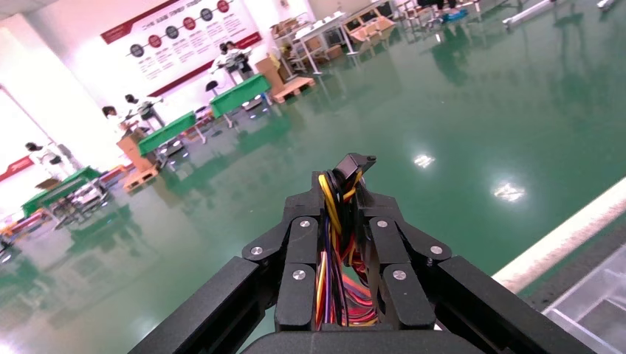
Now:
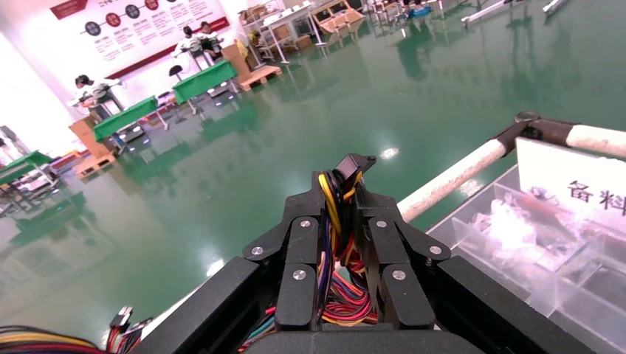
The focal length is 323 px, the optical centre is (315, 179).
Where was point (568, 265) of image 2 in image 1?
out of view
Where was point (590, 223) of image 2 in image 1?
out of view
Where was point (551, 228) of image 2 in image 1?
out of view
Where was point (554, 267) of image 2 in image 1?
out of view
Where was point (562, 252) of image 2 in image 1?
out of view
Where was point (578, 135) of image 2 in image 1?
out of view
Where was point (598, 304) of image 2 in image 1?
out of view
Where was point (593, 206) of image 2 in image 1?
out of view
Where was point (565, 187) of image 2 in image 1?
out of view
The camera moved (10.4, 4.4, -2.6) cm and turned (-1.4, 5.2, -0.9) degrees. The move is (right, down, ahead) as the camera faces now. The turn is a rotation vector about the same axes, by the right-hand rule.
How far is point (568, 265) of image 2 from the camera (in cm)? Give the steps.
Same point in image 1: out of view, so can't triangulate
Depth by eye ~ 29.7 cm
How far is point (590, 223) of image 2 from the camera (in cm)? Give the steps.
Same point in image 1: out of view, so can't triangulate
Depth by eye ~ 31.8 cm
